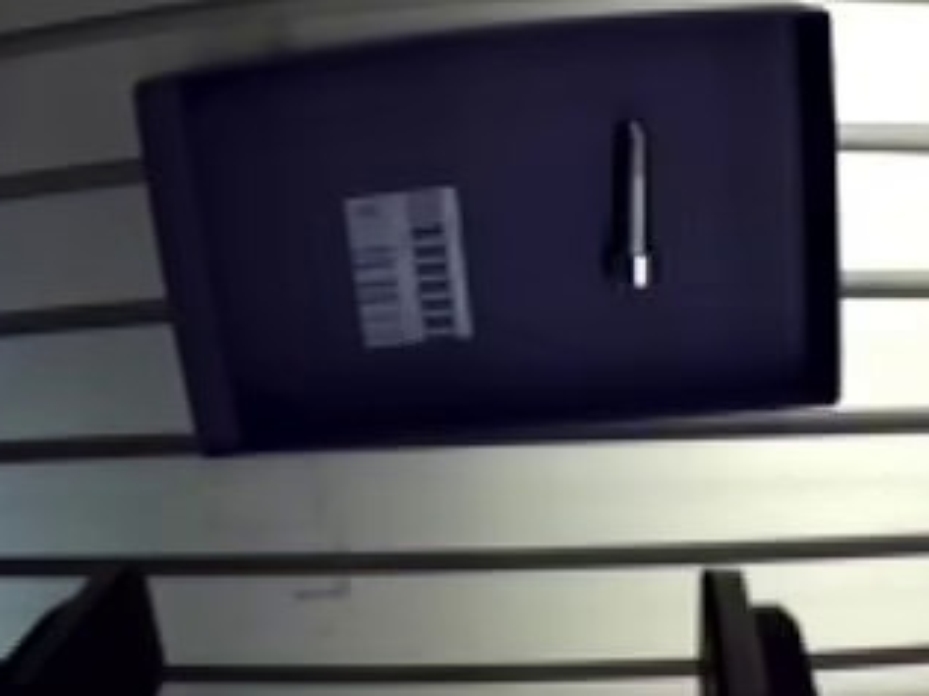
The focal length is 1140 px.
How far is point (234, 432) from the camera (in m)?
0.352
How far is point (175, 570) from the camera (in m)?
0.411
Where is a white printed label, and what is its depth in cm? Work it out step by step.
Pixel: (402, 225)
Edges: (399, 192), (419, 343)
Apparent span = sqrt((419 - 399)**2 + (343 - 192)**2) = 152 px
Real span ~ 5.0 cm
Distance from the camera = focal length * real span / apparent span = 1140 * 5.0 / 152 = 37.5 cm
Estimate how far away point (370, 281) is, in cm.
35.7
